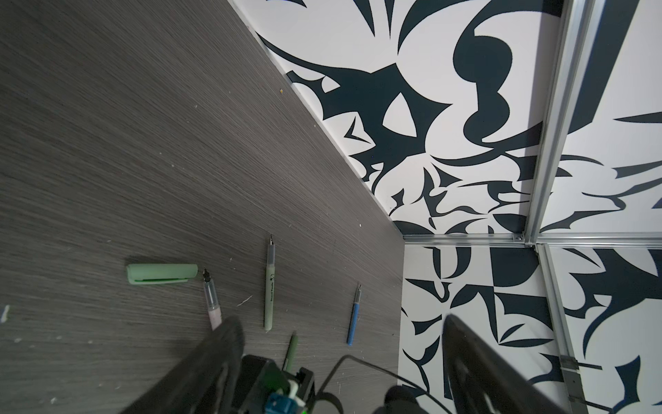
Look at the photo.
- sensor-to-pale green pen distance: 33.1 centimeters
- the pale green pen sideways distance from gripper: 9.6 centimeters to the left
